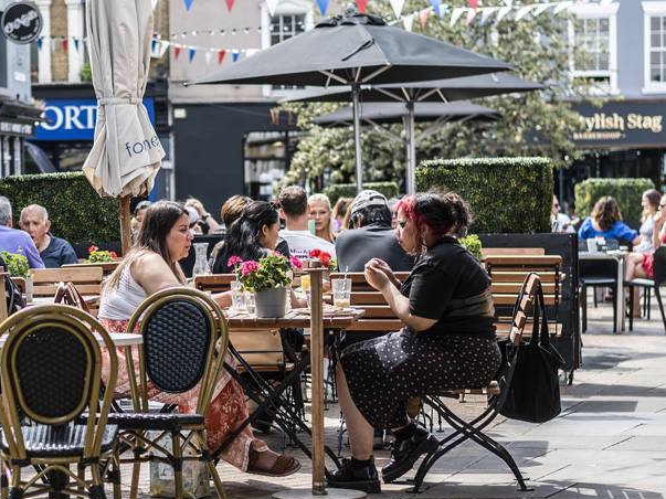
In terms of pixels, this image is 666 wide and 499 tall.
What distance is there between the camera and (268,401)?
35.8ft

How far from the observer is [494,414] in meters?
10.9

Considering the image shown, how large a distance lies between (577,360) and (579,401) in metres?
1.80

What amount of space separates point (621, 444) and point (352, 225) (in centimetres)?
267

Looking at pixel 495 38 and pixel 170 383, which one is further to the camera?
pixel 495 38

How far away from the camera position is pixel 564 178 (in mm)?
58264

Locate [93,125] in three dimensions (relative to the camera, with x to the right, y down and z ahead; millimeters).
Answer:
(-6268, -3250, 58839)

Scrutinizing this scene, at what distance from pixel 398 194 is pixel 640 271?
15.5m

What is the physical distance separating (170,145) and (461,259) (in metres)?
48.6

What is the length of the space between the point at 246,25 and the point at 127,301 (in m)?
45.9

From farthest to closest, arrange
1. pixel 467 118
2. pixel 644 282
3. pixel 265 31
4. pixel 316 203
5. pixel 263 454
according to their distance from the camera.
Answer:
pixel 265 31 > pixel 467 118 > pixel 644 282 > pixel 316 203 > pixel 263 454

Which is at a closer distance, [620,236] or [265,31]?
[620,236]

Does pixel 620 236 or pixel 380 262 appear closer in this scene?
pixel 380 262

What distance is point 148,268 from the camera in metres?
11.0

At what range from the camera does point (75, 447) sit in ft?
27.5

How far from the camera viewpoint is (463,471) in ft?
38.6

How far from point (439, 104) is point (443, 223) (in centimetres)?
2204

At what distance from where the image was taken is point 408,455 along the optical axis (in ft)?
37.0

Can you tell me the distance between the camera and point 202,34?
56194 millimetres

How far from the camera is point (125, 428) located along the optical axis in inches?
372

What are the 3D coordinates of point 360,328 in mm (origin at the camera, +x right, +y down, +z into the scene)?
(155, 442, 12603)

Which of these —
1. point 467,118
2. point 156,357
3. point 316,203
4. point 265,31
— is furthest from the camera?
point 265,31

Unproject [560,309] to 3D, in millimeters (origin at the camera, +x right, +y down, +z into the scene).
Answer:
(1783, 472, 17643)
